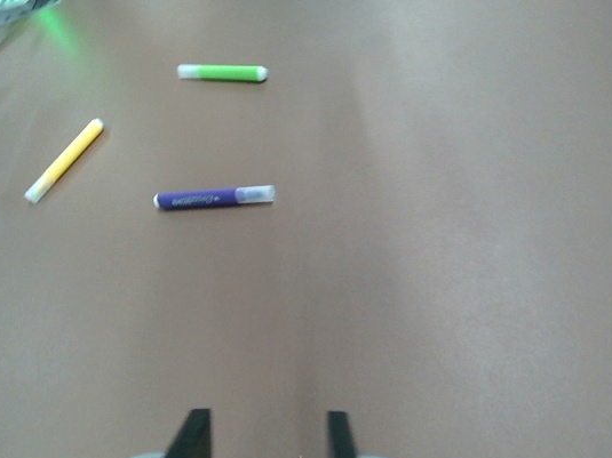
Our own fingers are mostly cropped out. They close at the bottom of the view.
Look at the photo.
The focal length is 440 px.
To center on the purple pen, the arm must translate left.
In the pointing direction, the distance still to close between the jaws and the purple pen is 27.6 cm.
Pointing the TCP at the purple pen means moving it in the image up.
